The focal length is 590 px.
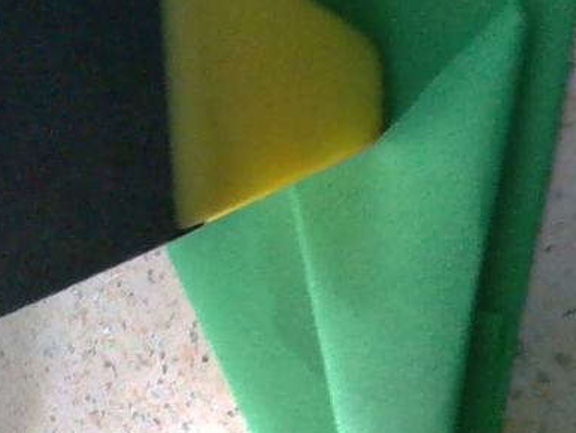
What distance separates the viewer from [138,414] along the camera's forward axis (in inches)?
6.55

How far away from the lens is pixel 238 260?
0.413 feet

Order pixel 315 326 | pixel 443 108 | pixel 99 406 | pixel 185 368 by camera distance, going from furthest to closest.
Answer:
1. pixel 99 406
2. pixel 185 368
3. pixel 315 326
4. pixel 443 108

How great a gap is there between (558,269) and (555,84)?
2.4cm

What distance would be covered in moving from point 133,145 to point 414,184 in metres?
0.045

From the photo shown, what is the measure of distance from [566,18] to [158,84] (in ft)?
0.167

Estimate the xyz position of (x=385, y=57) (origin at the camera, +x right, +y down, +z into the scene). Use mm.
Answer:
(15, -24, 92)

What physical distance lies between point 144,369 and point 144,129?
110 millimetres

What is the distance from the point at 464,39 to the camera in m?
0.083

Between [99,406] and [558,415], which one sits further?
[99,406]

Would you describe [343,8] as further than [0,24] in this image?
Yes

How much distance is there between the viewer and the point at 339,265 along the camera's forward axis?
105 mm

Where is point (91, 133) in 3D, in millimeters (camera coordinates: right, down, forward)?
(-22, -9, 67)

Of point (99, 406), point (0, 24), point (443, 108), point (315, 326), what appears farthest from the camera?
point (99, 406)

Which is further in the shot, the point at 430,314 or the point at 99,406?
the point at 99,406

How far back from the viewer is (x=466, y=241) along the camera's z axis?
88 mm

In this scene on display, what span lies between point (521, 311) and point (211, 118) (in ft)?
0.169

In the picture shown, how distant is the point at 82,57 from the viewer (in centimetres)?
6.6

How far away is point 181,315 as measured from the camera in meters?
0.143

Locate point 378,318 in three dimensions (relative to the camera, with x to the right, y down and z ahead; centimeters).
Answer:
(1.6, 1.8, 10.1)

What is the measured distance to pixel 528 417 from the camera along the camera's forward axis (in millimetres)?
85

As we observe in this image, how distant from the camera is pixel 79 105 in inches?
2.61

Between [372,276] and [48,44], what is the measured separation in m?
0.061
